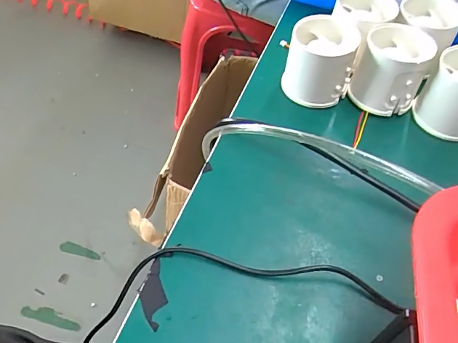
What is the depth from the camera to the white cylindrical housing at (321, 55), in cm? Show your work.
Opposite edges: (332, 16), (306, 107)
Real span parallel to the image plane: about 7.8 cm
Apparent span = sqrt((332 - 306)^2 + (107 - 16)^2) = 95 px
Focal length: about 410 px
Distance = focal length * real span / apparent span = 410 * 7.8 / 95 = 33.7 cm
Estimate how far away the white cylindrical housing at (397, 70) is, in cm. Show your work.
Opposite edges: (409, 25), (369, 113)
Real span parallel to the image plane: about 7.8 cm
Apparent span = sqrt((409 - 369)^2 + (113 - 25)^2) = 97 px
Distance = focal length * real span / apparent span = 410 * 7.8 / 97 = 33.0 cm
